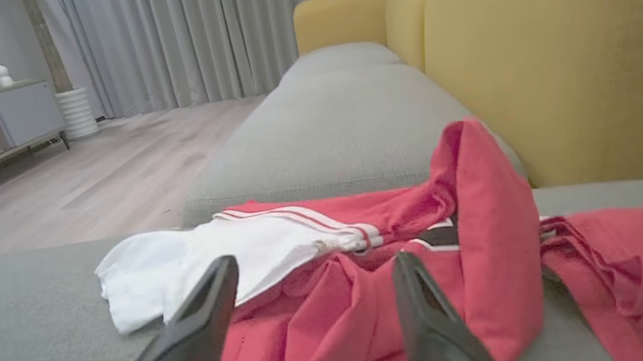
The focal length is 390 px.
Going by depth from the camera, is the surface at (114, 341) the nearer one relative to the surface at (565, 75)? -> yes
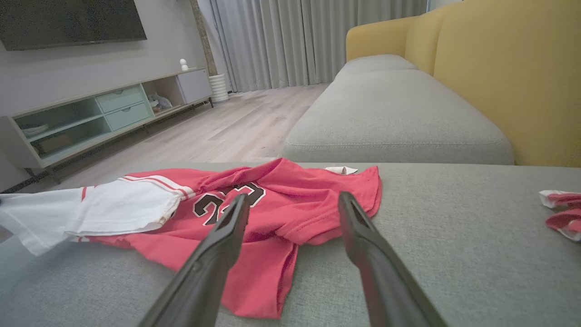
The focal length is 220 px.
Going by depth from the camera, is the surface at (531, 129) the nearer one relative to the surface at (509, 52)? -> yes
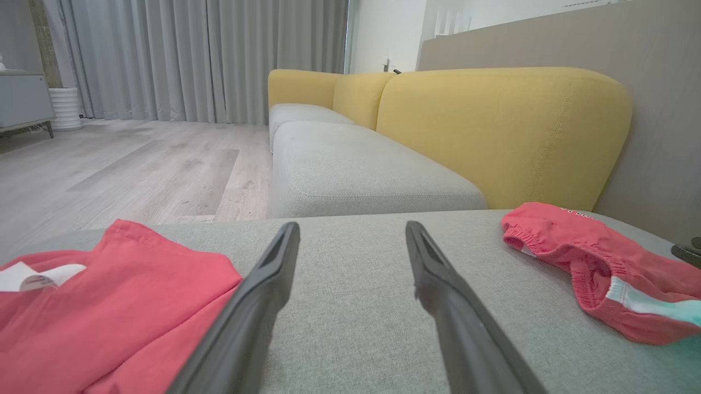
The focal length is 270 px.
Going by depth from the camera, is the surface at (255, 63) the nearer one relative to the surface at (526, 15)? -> no
